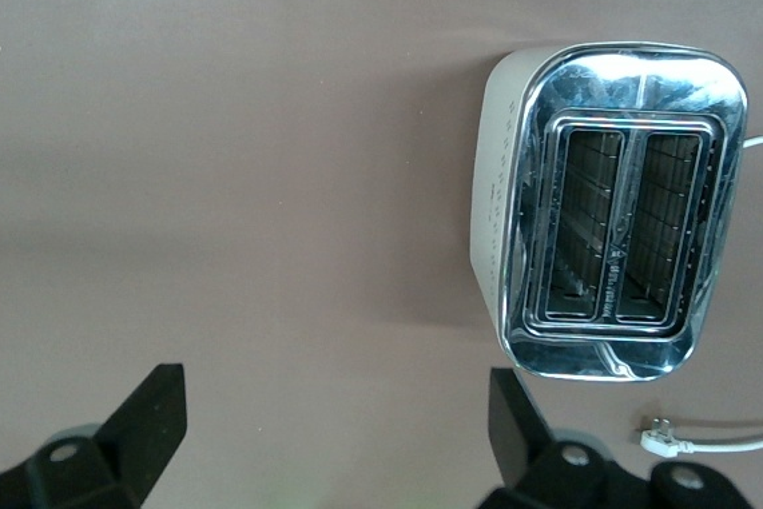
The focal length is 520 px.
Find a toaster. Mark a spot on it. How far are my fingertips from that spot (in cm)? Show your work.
Where the fingertips would meet: at (342, 378), depth ≈ 16.4 cm
Toaster: at (611, 142), depth ≈ 35.8 cm
Ahead = object depth - fingertip depth = 35.8 - 16.4 = 19.4 cm
Right of the fingertips ≈ 17.4 cm
Down from the fingertips ≈ -9.3 cm
Distance = √(ahead² + right² + down²) = √(19.4² + 17.4² + (-9.3)²) = 27.7 cm
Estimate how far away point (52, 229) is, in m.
0.561
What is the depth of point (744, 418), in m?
0.595
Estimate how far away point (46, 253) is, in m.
0.567
